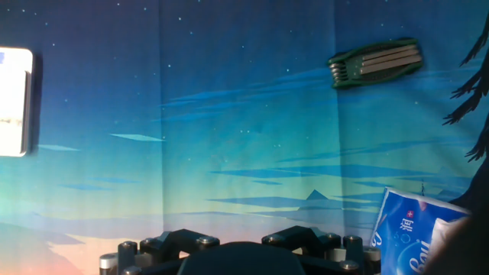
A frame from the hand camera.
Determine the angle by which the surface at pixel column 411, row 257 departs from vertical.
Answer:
~80 degrees.
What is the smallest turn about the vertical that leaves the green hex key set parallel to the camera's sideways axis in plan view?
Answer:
~12 degrees.
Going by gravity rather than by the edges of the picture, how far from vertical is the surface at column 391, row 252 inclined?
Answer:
~59 degrees.
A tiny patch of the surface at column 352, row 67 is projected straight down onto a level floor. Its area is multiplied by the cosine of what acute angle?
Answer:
~7 degrees.
